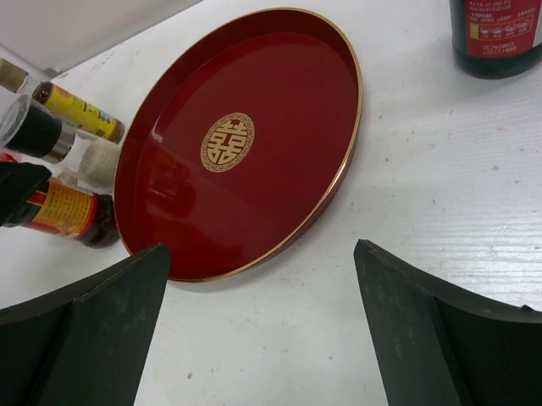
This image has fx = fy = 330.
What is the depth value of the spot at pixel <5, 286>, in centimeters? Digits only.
49.7
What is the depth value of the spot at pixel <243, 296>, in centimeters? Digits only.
28.2
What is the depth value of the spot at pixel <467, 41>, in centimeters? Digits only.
21.9
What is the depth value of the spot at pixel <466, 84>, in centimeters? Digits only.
24.8
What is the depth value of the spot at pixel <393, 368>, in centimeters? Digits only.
10.2
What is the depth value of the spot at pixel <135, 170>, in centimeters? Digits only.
41.3
